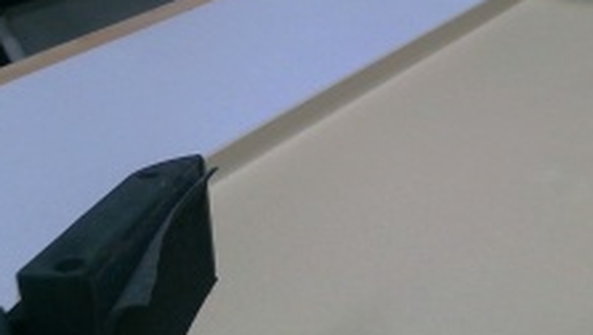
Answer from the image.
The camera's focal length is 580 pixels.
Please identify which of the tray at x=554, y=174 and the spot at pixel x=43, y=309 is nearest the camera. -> It looks like the spot at pixel x=43, y=309 is nearer.
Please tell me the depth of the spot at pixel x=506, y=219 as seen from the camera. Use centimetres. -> It's about 22.4 centimetres away.
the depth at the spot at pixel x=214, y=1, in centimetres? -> Depth: 50.5 centimetres.
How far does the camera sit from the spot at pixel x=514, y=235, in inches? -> Depth: 8.5 inches.
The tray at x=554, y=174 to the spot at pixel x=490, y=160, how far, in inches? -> About 1.1 inches.
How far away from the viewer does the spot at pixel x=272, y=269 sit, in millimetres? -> Around 230 millimetres.
